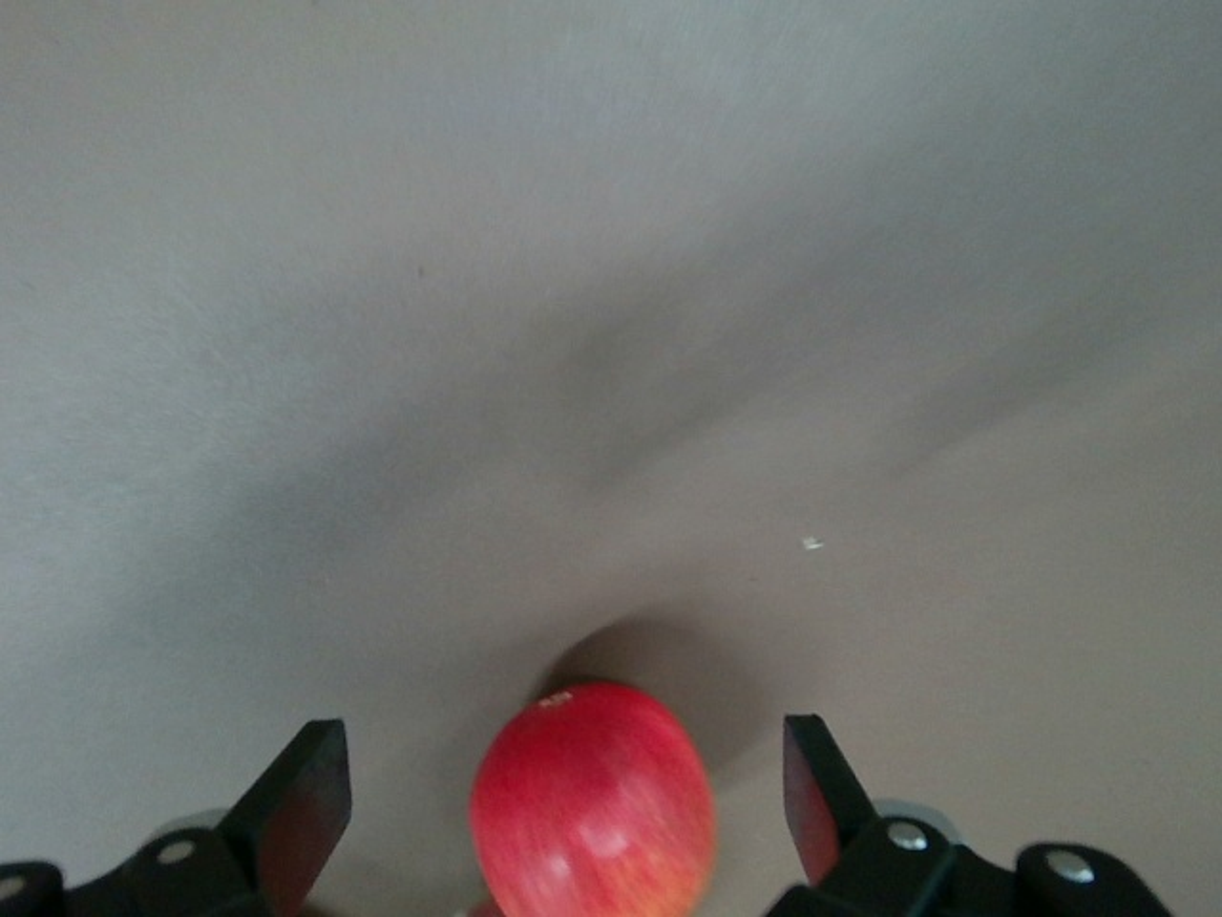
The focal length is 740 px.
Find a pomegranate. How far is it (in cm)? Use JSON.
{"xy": [592, 803], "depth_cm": 22.2}
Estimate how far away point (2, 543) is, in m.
0.240
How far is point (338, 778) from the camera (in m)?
0.145
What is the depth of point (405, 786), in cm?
28.5
